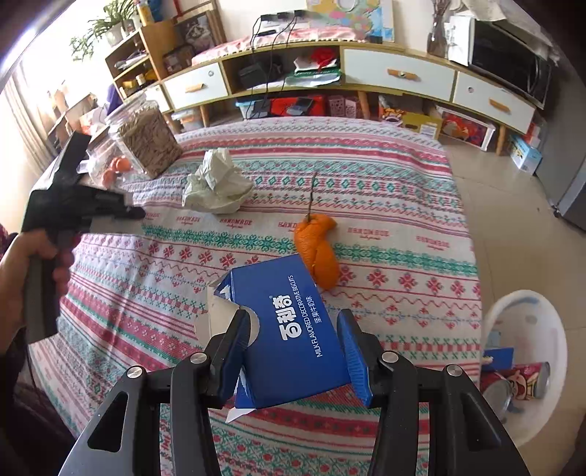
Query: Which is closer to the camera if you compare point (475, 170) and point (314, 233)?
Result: Point (314, 233) is in front.
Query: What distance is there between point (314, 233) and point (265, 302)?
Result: Approximately 9.3 centimeters.
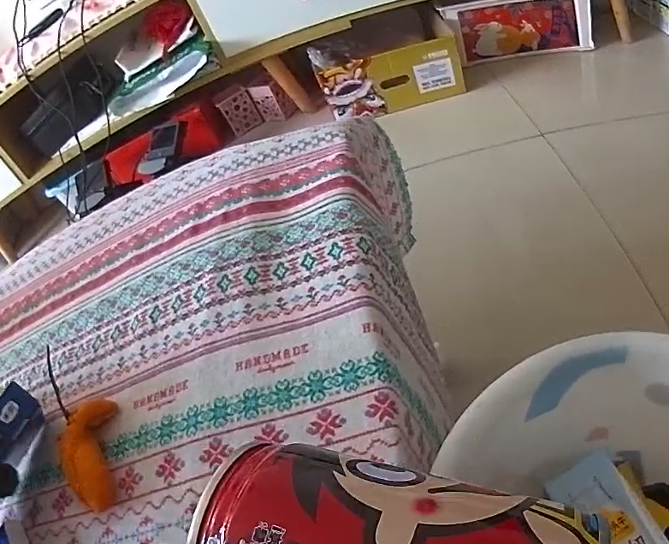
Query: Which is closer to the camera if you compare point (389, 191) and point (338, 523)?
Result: Point (338, 523) is in front.
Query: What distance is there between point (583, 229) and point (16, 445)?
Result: Approximately 69.7 centimeters.
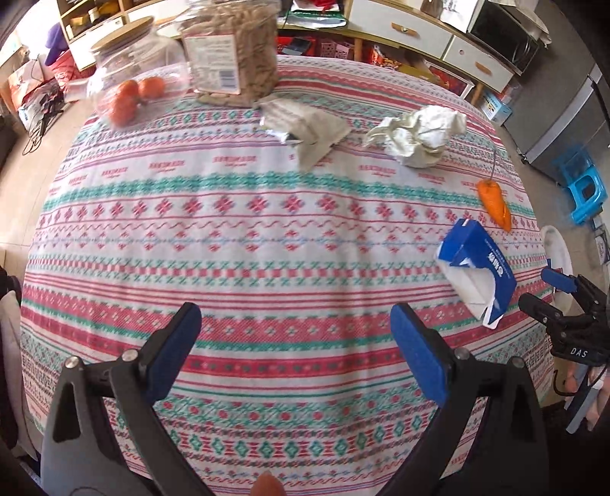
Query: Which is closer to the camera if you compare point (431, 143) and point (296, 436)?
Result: Point (296, 436) is in front.
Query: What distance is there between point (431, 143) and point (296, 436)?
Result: Approximately 27.9 centimeters.
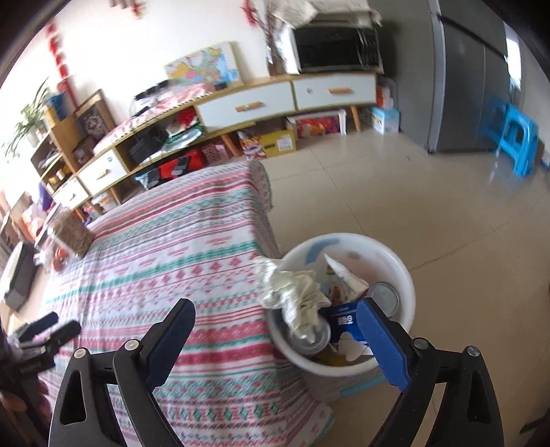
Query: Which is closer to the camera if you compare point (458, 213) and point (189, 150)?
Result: Point (458, 213) is in front.
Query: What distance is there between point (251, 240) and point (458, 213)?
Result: Approximately 83.8 centimeters.
